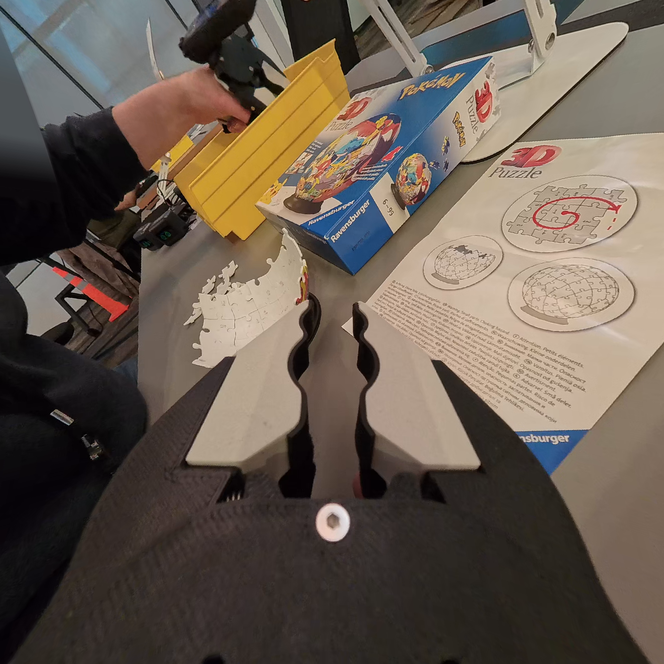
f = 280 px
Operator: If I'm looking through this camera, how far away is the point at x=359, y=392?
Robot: 18.3 cm
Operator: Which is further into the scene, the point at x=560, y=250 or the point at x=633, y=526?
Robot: the point at x=560, y=250
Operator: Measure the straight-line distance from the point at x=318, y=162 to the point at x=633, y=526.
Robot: 35.2 cm
